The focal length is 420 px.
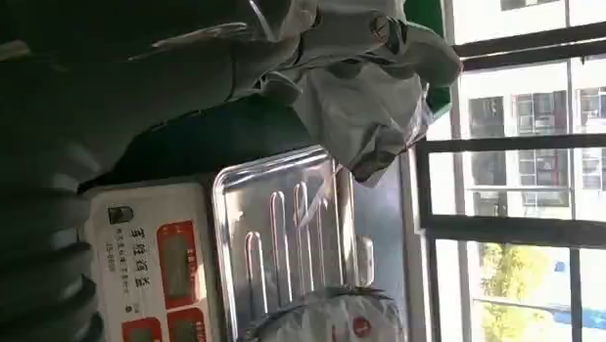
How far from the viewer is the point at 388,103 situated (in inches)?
11.04

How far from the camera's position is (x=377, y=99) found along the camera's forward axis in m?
0.28

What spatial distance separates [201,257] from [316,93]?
16.1 cm

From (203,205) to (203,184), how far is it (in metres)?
0.02

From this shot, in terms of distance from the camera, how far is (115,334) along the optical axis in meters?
0.31

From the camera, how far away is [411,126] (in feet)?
0.95

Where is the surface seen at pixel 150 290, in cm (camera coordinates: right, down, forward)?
(-11.4, 8.9, 32.1)

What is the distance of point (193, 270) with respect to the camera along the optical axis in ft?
1.10

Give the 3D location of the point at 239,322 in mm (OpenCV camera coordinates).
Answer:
(-53, 128, 360)

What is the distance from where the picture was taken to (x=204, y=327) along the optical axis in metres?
0.34

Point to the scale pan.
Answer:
[294,235]

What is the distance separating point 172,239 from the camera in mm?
327

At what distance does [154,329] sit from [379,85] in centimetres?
24.4

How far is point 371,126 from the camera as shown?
27.9cm
